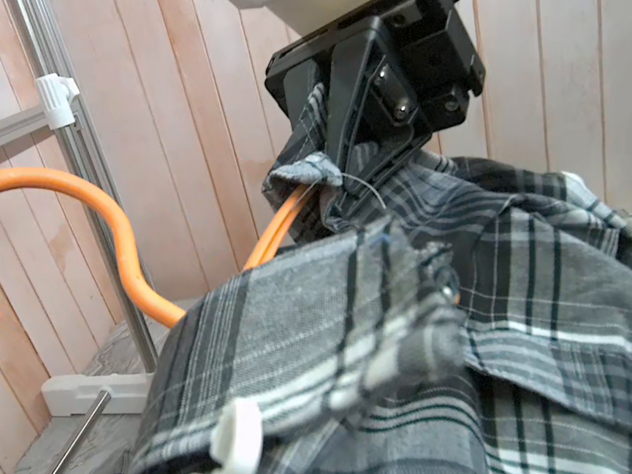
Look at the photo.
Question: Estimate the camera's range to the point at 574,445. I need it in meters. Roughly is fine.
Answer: I'd estimate 0.18 m.

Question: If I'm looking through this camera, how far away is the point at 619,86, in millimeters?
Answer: Close to 741 mm.

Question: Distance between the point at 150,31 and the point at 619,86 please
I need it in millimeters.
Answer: I'd say 659 mm.

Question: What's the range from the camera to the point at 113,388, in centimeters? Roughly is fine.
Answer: It's 60 cm away.

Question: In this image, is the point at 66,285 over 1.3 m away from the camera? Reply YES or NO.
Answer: NO

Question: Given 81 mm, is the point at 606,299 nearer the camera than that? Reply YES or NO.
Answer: NO

